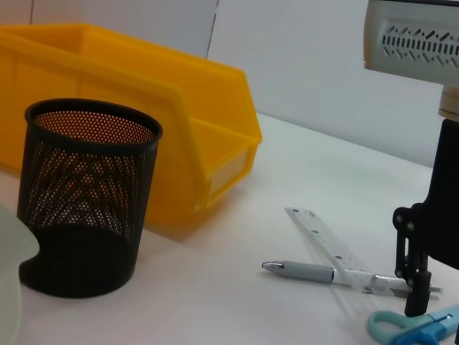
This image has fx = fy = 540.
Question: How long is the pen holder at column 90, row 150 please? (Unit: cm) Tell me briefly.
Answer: Around 13 centimeters long.

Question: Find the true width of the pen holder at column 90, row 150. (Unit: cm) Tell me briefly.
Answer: I'd estimate 7 centimeters.

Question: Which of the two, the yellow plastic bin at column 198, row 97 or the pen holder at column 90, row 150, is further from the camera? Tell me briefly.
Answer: That's the yellow plastic bin.

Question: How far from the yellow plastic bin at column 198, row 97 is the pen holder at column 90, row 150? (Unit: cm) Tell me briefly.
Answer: It's about 24 centimeters.

